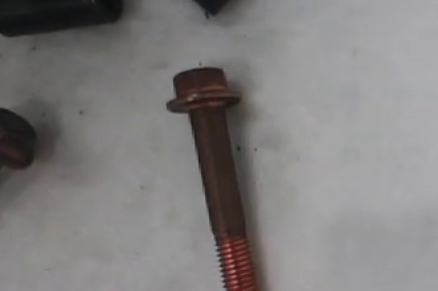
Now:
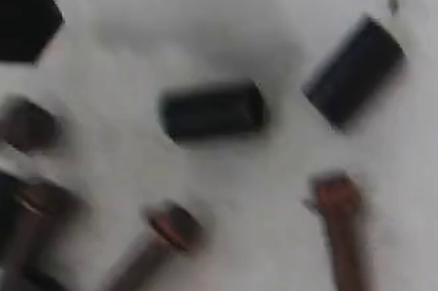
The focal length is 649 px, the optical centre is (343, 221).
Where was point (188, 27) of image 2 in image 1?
out of view
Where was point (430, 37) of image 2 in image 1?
out of view
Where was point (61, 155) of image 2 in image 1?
out of view
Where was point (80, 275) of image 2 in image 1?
out of view
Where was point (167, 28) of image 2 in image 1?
out of view
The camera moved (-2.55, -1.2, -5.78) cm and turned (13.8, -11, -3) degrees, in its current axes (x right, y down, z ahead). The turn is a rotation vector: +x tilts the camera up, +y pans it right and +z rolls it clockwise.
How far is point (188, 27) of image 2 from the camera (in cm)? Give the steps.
Match in image 1: out of view, so can't triangulate
Depth by eye ~ 29.8 cm
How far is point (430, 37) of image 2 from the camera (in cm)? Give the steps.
Match in image 1: out of view, so can't triangulate
Depth by eye ~ 26.0 cm
